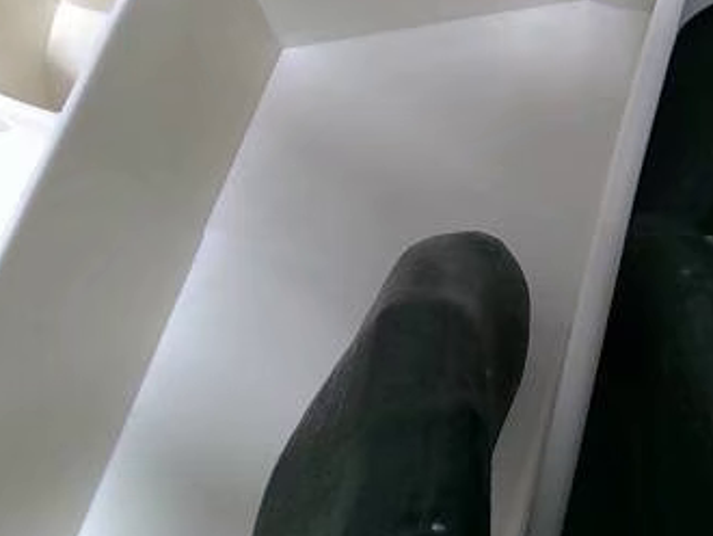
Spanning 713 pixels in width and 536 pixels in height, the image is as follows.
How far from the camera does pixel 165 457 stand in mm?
127

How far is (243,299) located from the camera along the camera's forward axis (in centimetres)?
13.2

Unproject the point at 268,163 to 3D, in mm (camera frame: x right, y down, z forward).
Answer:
(-14, -17, 140)

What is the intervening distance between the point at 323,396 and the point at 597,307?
25mm

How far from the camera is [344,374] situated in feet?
0.24

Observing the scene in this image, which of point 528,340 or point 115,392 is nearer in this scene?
point 528,340

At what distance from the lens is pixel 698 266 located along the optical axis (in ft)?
0.24

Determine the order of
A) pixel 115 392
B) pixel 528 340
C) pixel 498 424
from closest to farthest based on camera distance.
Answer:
pixel 498 424, pixel 528 340, pixel 115 392

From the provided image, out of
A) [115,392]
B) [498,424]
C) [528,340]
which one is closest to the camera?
[498,424]

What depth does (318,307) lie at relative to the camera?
0.419 ft

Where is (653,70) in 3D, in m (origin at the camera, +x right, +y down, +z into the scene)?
(0.033, -0.022, 0.091)

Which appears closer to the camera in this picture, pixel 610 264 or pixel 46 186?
pixel 610 264

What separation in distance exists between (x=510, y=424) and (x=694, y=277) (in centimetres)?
2.8

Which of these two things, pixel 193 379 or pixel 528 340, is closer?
pixel 528 340

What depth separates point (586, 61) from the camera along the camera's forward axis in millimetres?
128

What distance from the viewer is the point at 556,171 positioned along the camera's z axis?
124mm

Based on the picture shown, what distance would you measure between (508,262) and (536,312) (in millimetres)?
13

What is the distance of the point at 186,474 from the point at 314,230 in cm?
3.9

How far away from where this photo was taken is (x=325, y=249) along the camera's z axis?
0.13 m

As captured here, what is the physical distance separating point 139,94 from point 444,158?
0.147ft

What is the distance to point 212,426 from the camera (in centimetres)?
12.6

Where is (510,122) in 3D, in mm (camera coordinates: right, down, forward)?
(24, -22, 130)
